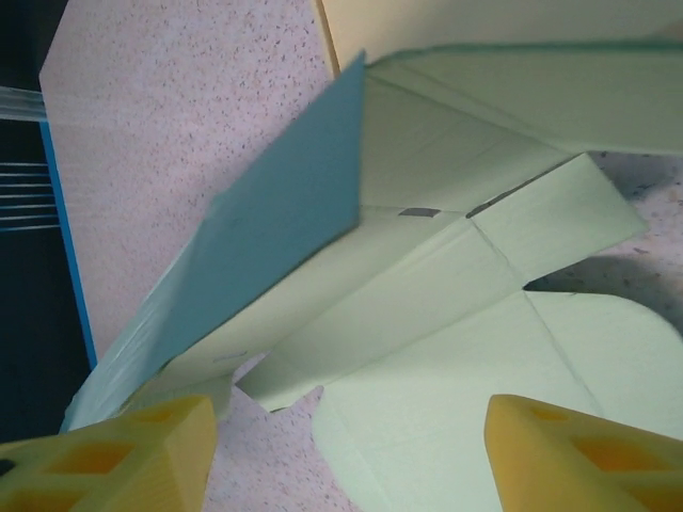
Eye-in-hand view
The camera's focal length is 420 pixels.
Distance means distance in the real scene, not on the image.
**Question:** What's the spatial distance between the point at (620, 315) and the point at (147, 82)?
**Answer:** 43.1 cm

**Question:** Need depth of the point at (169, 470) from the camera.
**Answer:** 7.2 cm

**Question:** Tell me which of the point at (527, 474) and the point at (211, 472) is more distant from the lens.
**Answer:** the point at (211, 472)

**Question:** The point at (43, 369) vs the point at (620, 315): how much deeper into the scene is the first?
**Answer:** 52.4 cm

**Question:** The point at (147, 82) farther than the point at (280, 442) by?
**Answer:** 7.5 cm

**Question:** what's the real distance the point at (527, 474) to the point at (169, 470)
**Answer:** 6.3 cm

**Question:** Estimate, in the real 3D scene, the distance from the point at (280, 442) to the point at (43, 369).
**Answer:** 56.8 cm

